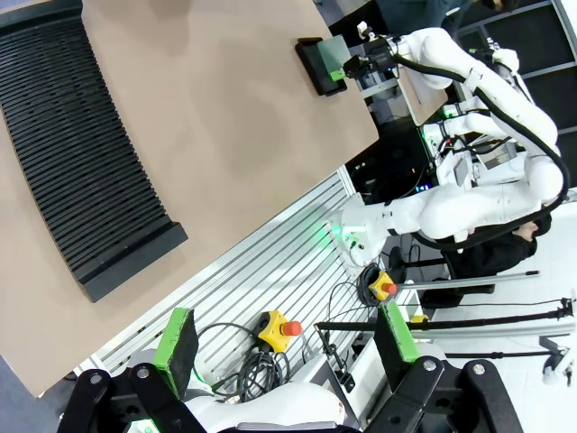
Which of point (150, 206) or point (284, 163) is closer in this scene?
point (150, 206)

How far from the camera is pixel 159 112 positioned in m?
0.534

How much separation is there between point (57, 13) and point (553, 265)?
4.453 m

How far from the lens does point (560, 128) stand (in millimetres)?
3379

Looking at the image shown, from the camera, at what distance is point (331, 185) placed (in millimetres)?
1108

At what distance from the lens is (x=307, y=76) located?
871 millimetres

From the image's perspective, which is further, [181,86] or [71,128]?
[181,86]

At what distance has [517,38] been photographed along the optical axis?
120.61 inches

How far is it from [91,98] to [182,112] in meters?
0.183

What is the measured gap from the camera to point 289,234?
0.932 meters

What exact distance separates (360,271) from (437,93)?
1.933 meters

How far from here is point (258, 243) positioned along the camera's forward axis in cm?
84.5

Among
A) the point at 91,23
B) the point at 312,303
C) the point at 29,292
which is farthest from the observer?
the point at 312,303

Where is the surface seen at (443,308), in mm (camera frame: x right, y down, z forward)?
(1787, 998, 3396)

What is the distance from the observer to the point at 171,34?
57.0 cm

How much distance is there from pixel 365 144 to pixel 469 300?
3.186m

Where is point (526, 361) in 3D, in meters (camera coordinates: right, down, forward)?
(2.029, 1.193, 2.078)

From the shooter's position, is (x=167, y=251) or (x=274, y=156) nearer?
(x=167, y=251)

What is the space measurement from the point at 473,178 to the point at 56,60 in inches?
121.91

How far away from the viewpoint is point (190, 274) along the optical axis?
53.4cm

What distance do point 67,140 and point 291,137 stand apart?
0.514m

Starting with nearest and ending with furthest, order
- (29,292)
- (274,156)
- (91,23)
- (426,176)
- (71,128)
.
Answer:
(29,292)
(71,128)
(91,23)
(274,156)
(426,176)

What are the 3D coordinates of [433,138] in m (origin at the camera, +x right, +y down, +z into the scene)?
(0.912, -0.520, 1.876)
